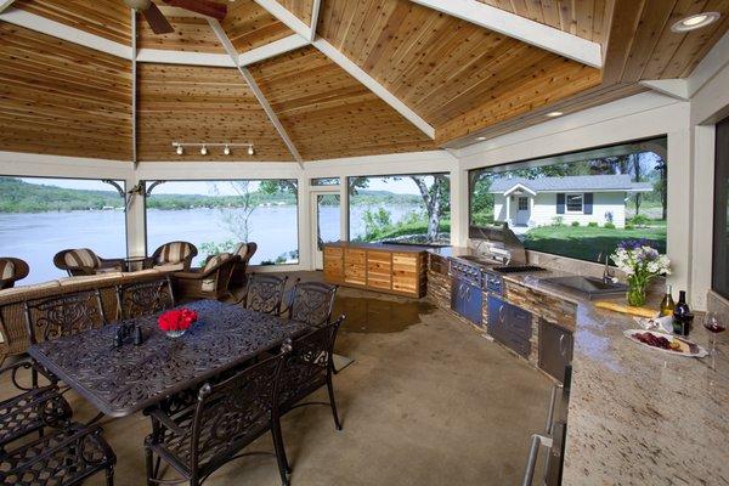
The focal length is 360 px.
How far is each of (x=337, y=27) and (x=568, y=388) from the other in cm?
407

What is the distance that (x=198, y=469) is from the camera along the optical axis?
1636mm

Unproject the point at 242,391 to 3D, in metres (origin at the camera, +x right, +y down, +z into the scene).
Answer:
(-0.60, 0.73, 1.75)

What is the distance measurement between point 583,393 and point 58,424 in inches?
112

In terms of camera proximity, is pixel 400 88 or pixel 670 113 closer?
pixel 670 113

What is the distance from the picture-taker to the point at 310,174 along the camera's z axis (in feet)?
27.1

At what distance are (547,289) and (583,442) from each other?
7.29 feet

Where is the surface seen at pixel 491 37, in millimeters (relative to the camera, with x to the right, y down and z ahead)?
(1106, -1794, 3123)

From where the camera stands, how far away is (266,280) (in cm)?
352

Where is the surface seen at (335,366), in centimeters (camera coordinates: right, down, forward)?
(-28, 123, 358)

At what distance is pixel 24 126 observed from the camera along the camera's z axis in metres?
5.64

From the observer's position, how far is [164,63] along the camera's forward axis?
519 centimetres

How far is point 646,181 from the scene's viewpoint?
10.6 ft

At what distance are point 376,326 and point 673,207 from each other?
3.30 m

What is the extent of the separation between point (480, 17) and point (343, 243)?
506 cm

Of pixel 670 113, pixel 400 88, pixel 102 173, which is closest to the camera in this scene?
pixel 670 113

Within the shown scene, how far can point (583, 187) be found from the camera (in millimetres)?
3951

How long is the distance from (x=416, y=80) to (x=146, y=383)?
4065mm

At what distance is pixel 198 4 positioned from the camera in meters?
3.42

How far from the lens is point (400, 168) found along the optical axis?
6.94 metres

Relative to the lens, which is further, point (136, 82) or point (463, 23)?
point (136, 82)

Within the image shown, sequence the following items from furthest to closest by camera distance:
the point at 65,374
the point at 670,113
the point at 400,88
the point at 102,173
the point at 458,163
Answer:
1. the point at 102,173
2. the point at 458,163
3. the point at 400,88
4. the point at 670,113
5. the point at 65,374

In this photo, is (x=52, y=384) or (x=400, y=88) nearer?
(x=52, y=384)
